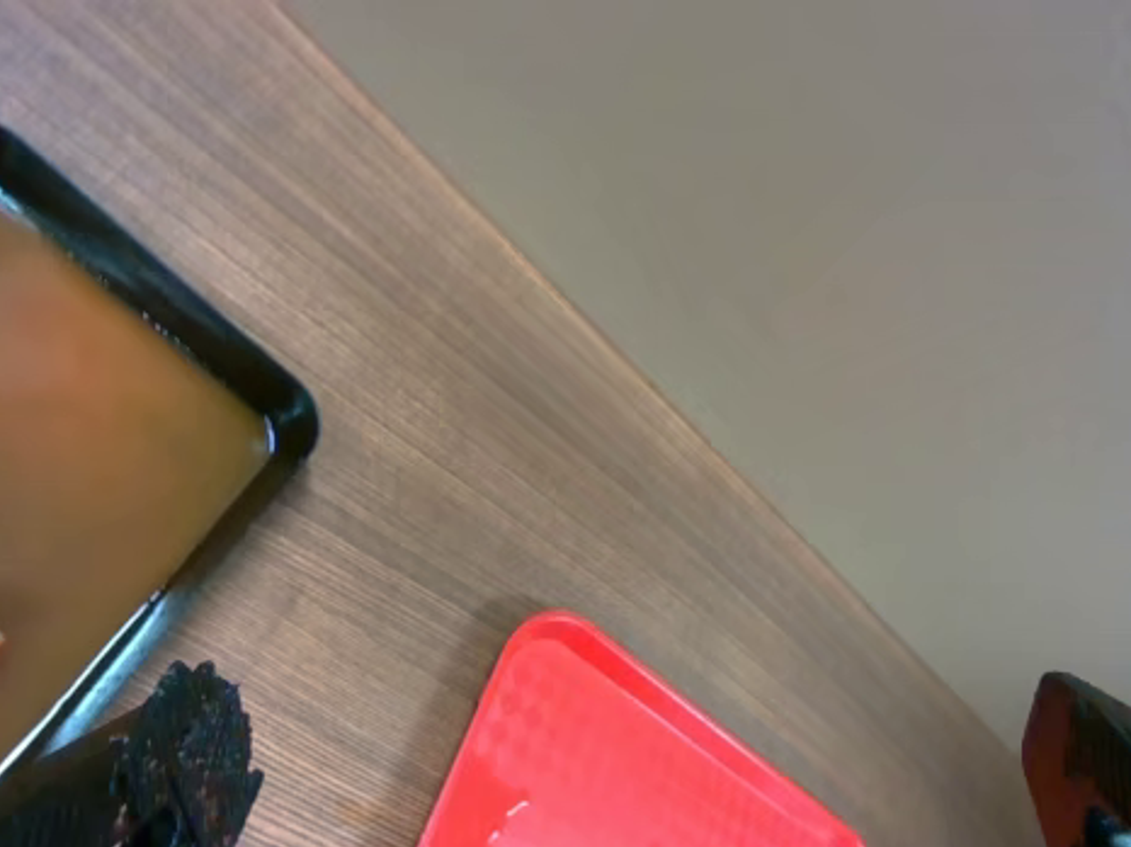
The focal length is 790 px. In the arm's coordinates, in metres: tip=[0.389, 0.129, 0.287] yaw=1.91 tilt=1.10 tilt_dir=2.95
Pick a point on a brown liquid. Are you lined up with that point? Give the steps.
Brown liquid: pixel (91, 445)
Spot straight below the gripper: (67, 761)
Offset right in the image: about -0.024 m (measured parallel to the ground, though from here the point appears right of the landing spot)
Offset up in the image: about 0.120 m
Image right, in the arm's axes = (cos(yaw), sin(yaw)) = (cos(1.91), sin(1.91)) = (-0.333, 0.943)
Image up, in the arm's axes = (-sin(yaw), cos(yaw)) = (-0.943, -0.333)
Move = offset right * image right + offset up * image up = -0.024 * (-0.333, 0.943) + 0.120 * (-0.943, -0.333) = (-0.105, -0.063) m
Target = tip + move = (0.389, 0.129) + (-0.105, -0.063) = (0.284, 0.066) m
Distance to move = sqrt((-0.105)^2 + (-0.063)^2) = 0.122 m
Lined up (within 0.02 m)? 0.122 >= 0.02, so no
